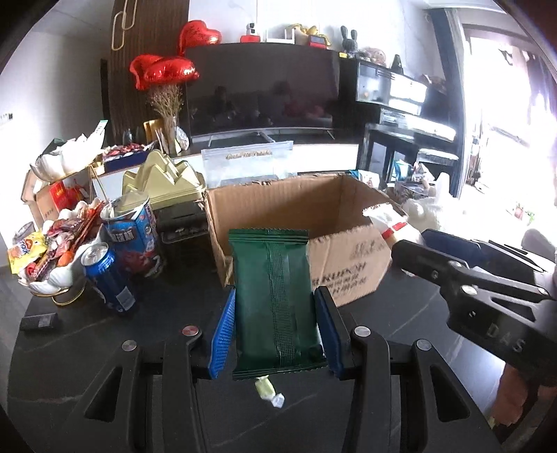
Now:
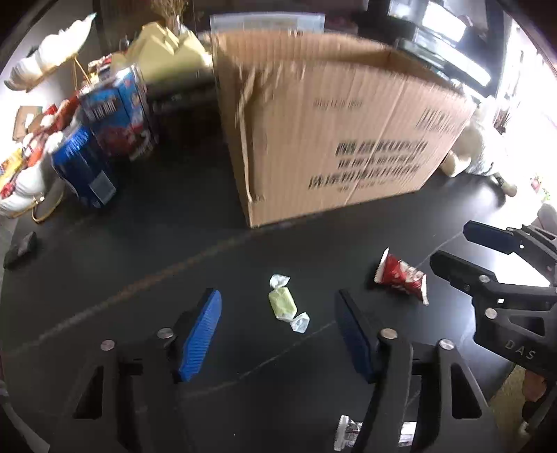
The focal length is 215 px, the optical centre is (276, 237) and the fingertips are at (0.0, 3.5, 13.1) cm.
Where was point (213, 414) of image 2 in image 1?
out of view
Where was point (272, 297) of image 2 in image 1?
[257, 384]
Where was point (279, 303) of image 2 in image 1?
[261, 388]
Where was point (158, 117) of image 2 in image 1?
[166, 245]
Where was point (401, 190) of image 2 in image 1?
[357, 296]
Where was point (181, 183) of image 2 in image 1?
[188, 301]
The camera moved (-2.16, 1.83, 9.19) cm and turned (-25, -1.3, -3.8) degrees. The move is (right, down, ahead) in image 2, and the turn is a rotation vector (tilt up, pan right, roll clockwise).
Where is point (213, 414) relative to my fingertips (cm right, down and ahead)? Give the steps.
Same point in image 1: out of view, so can't triangulate
Estimated depth ≈ 12.4 cm
Right of the camera ≈ -5.1 cm
Down from the camera ≈ 14.5 cm
Offset = (right, down, depth) − fingertips = (-5.1, 14.5, 12.4) − (0.0, 3.5, 13.1) = (-5.1, 11.0, -0.7) cm
Is that point where the fingertips would close? no
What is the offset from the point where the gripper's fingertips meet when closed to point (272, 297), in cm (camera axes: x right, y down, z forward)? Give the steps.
Same point in image 1: (257, 384)
Lens distortion: too large to triangulate
Estimated depth ≈ 16.9 cm
Right of the camera ≈ -0.3 cm
Down from the camera ≈ 4.9 cm
Offset = (right, down, depth) − fingertips = (-0.3, 4.9, 16.9) − (0.0, 3.5, 13.1) = (-0.3, 1.4, 3.8) cm
Is that point where the fingertips would close? no
